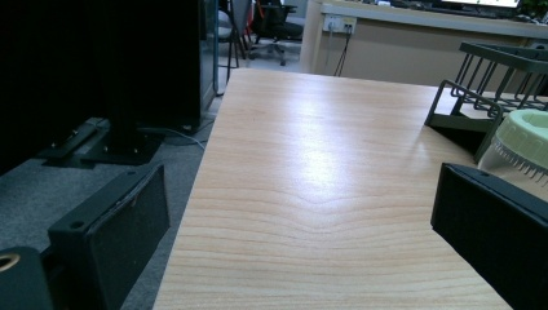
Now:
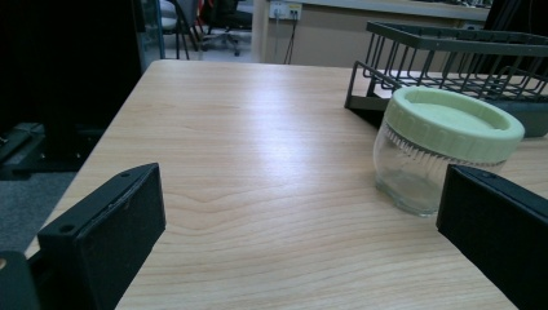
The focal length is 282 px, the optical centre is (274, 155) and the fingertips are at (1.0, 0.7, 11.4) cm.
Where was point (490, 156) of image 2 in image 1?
out of view
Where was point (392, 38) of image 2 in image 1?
[493, 59]
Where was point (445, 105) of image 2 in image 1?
out of view
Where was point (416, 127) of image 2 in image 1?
[544, 150]
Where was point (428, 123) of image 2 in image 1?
out of view
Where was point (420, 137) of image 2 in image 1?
[546, 161]
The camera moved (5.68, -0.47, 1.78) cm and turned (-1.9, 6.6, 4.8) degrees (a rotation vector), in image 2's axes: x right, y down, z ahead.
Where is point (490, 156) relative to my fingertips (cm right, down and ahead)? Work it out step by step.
Same point in image 1: out of view, so can't triangulate
Depth by eye: about 16.0 cm
Right of the camera: about 12.4 cm
Down from the camera: about 0.1 cm
Offset = (right, down, depth) - fingertips = (12.4, 0.1, 16.0) - (1.0, 0.7, 11.4) = (11.4, -0.6, 4.6) cm
Is that point where the fingertips would close? no
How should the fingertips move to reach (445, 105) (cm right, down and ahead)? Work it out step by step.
Same point in image 1: out of view, so can't triangulate
Depth by eye: about 21.5 cm
Right of the camera: about 13.2 cm
Down from the camera: about -3.9 cm
Offset = (right, down, depth) - fingertips = (13.2, -3.9, 21.5) - (1.0, 0.7, 11.4) = (12.2, -4.6, 10.1) cm
Is that point where the fingertips would close? no
